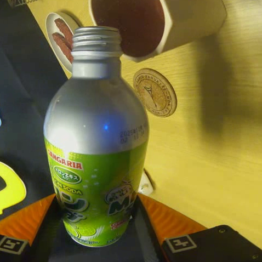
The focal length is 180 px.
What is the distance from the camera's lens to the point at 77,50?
3.23 inches

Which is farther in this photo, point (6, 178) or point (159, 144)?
point (6, 178)

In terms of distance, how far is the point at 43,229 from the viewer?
0.09m

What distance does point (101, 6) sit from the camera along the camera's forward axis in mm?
118

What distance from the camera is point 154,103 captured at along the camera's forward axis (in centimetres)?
32.2

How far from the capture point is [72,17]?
312mm

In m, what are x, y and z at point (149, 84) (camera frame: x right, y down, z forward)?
(0.033, -0.090, 0.298)

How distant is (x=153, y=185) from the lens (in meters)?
0.59

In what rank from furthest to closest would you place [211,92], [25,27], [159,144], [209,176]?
[25,27] > [159,144] > [209,176] > [211,92]

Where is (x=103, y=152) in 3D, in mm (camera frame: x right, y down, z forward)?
(-13, 12, 86)

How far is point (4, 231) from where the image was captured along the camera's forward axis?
70mm

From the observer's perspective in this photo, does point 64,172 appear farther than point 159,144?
No

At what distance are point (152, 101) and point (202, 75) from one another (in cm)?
13.1

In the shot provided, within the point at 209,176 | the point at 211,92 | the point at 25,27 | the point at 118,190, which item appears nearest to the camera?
the point at 118,190

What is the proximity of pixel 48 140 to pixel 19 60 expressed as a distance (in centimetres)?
72.2

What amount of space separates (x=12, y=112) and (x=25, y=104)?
0.07m

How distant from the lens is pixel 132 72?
317 mm

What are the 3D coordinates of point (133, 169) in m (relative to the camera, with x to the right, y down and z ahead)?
(0.002, 0.026, 0.104)

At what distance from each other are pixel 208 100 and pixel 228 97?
0.114 ft

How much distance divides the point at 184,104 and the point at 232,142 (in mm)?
101

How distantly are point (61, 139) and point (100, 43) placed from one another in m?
0.06

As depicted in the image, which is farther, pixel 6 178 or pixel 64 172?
pixel 6 178

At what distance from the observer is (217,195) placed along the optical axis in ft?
1.12
